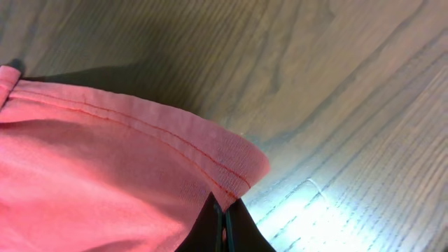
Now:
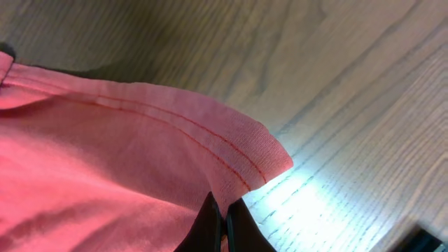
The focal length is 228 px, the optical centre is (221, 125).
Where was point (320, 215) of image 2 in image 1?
[347, 221]
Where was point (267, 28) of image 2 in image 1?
[278, 30]
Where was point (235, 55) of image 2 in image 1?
[248, 56]
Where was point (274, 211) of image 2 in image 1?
[296, 217]
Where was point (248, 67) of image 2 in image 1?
[262, 67]
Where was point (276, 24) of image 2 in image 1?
[287, 26]
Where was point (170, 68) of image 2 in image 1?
[187, 70]
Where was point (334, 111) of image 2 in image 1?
[352, 108]
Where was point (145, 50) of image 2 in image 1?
[165, 55]
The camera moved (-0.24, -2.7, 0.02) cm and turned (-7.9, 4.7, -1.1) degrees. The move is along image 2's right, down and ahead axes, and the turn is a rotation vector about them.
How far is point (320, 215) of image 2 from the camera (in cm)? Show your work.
In image 1: (347, 221)
Lens distortion: small
With the camera's turn undone = (347, 221) rotated by (7.9, -4.7, 1.1) degrees = (317, 185)
Parallax in y = 185 - 215 = -30 px
Pixels from centre = 185 - 125 = 60 px
Depth = (focal length * move down - pixels from centre * move ahead) / parallax = (228 * (-2.7) - 60 * 0.02) / (-30) = (-615.6 - 1.2) / (-30) = -616.8 / (-30) = 20.6 cm
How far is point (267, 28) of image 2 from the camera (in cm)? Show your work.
In image 1: (278, 30)
Lens distortion: small
With the camera's turn undone = (278, 30) rotated by (7.9, -4.7, 1.1) degrees = (264, -6)
Parallax in y = -6 - 28 = -34 px
Pixels from centre = -6 - 125 = -131 px
Depth = (focal length * move down - pixels from centre * move ahead) / parallax = (228 * (-2.7) - (-131) * 0.02) / (-34) = (-615.6 - (-2.62)) / (-34) = -612.98 / (-34) = 18.0 cm
